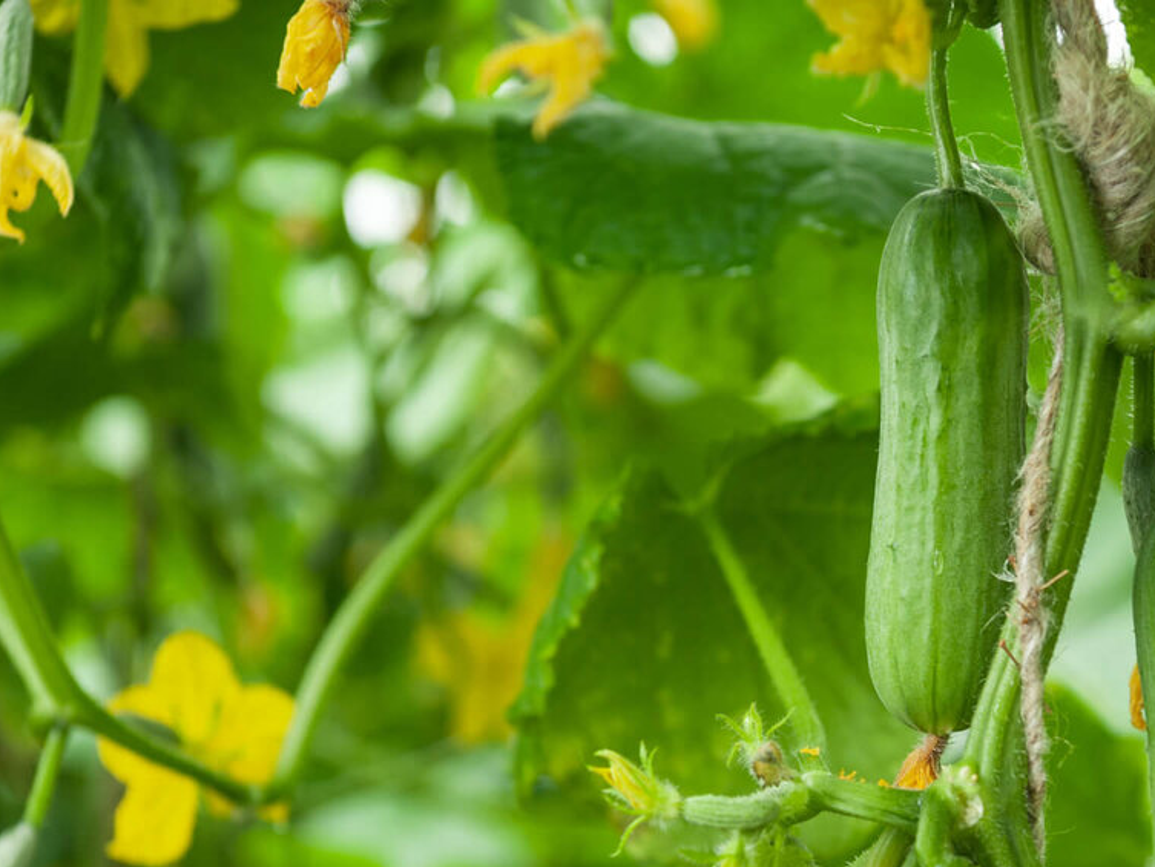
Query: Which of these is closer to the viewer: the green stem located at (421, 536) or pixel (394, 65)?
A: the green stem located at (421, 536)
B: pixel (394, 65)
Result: A
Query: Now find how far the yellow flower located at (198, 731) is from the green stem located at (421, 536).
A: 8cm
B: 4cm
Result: A
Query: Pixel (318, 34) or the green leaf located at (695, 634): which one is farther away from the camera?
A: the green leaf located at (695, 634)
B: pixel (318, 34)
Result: A
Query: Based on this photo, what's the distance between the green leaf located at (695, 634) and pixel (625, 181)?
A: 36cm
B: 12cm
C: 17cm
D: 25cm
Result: B
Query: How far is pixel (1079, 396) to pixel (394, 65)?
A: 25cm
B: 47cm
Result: B
